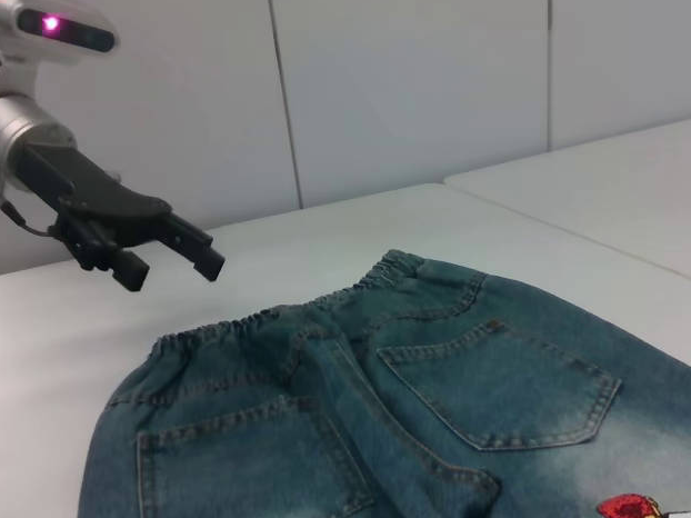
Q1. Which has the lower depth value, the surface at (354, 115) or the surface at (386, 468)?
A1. I'd say the surface at (386, 468).

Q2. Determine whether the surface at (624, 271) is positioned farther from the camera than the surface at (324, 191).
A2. No.

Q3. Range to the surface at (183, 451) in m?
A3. 0.404 meters, roughly.

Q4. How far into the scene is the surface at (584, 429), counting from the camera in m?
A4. The camera is 0.376 meters from the surface at (584, 429).

